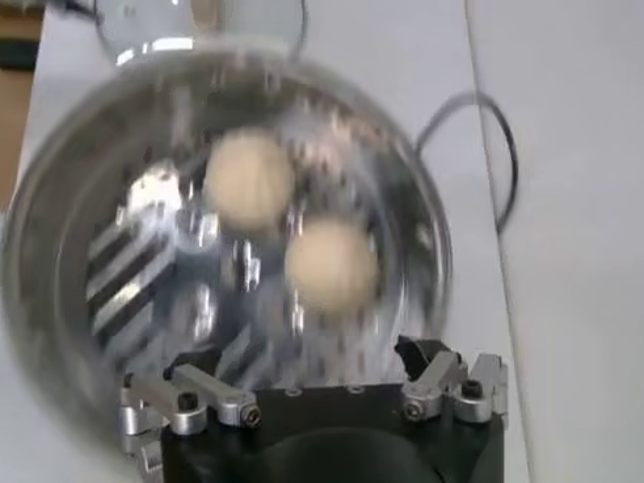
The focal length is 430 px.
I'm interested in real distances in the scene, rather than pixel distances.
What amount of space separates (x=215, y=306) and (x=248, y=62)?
0.625 ft

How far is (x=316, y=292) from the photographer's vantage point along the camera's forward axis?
0.327 metres

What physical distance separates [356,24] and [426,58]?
0.111 m

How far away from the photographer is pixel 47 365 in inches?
10.15

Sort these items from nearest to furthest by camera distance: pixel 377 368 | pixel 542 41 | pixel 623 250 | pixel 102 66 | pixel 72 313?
1. pixel 72 313
2. pixel 377 368
3. pixel 102 66
4. pixel 623 250
5. pixel 542 41

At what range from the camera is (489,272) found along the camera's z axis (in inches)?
22.37

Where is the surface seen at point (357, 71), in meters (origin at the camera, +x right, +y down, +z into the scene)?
(0.047, -0.230, 0.596)

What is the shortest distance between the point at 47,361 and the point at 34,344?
14 mm

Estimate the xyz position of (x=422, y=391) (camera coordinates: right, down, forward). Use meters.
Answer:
(0.036, 0.054, 0.157)

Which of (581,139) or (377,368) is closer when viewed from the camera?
(377,368)

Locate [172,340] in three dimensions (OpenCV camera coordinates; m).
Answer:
(-0.116, 0.077, 0.325)

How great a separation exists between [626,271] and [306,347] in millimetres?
486

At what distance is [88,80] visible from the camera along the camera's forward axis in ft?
1.724

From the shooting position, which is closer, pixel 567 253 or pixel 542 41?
pixel 567 253

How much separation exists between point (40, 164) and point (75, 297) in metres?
0.103

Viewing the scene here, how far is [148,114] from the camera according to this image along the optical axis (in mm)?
341

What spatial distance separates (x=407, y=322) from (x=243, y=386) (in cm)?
13.4

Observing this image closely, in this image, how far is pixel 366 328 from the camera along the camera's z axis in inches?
14.04

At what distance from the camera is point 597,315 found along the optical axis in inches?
22.53

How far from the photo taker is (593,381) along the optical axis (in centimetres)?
54.9

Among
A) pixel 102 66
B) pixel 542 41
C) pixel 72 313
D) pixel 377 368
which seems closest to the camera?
pixel 72 313

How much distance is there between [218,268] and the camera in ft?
1.138
